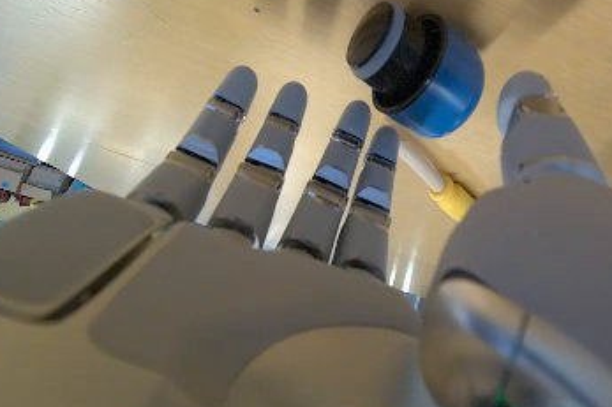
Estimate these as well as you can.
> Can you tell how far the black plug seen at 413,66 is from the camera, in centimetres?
14.4 centimetres.
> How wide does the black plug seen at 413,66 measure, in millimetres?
53 millimetres.
